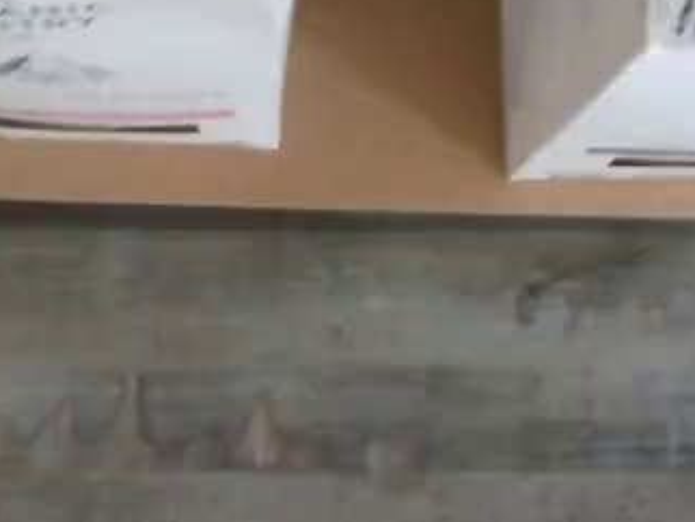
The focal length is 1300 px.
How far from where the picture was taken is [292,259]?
511mm

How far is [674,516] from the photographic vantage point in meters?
0.506

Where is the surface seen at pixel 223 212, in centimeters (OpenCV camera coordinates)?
(-4.9, -1.9, 51.2)

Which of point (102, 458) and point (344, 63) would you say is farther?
point (102, 458)

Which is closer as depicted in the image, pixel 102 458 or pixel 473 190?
pixel 473 190

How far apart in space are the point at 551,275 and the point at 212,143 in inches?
6.28

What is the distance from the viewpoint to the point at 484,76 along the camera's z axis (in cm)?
44.9

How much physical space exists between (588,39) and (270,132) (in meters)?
0.131

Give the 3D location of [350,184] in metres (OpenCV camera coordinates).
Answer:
(0.001, -0.026, 0.445)

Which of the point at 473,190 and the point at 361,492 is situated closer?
the point at 473,190

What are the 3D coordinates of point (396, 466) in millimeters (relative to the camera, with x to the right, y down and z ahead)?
(19, 80, 502)

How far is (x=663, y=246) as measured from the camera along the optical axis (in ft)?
1.705

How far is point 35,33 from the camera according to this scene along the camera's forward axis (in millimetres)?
294

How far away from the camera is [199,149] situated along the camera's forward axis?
44.0 centimetres

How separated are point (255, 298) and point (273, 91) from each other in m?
0.160

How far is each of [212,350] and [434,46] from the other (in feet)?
0.481

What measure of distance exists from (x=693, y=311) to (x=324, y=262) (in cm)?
14.6

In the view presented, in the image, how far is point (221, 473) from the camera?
49.8cm

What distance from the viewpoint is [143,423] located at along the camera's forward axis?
49.9 centimetres

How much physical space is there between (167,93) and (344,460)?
0.649ft

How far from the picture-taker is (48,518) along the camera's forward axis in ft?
1.615
